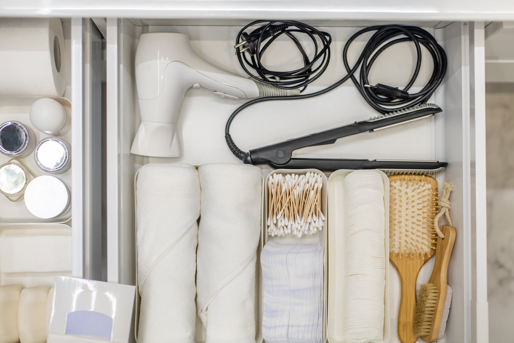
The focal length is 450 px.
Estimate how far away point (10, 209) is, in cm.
56.8
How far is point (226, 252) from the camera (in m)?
0.53
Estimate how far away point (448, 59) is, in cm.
57.7
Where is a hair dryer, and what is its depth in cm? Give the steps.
Location: (172, 85)
Endpoints: (139, 107), (298, 90)
Size in the image = √((298 − 139)² + (107 − 90)²) = 160 px
Real size ≈ 19.8 cm
Depth = focal length × real size ÷ size in the image = 450 × 19.8 ÷ 160 = 55.7 cm
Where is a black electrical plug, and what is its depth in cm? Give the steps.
Location: (258, 36)
Endpoints: (234, 48), (287, 23)
Size in the image = √((287 − 234)² + (48 − 23)²) = 59 px
Real size ≈ 7.3 cm
Depth = focal length × real size ÷ size in the image = 450 × 7.3 ÷ 59 = 55.7 cm
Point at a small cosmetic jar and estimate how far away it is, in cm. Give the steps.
Location: (47, 197)
Endpoints: (25, 192), (69, 202)
Size in the image = √((69 − 25)² + (202 − 192)²) = 45 px
Real size ≈ 5.6 cm
Depth = focal length × real size ÷ size in the image = 450 × 5.6 ÷ 45 = 56.0 cm
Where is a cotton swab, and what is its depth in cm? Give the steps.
Location: (294, 204)
Endpoints: (290, 233), (299, 175)
Size in the image = √((299 − 290)² + (233 − 175)²) = 59 px
Real size ≈ 7.4 cm
Depth = focal length × real size ÷ size in the image = 450 × 7.4 ÷ 59 = 56.4 cm
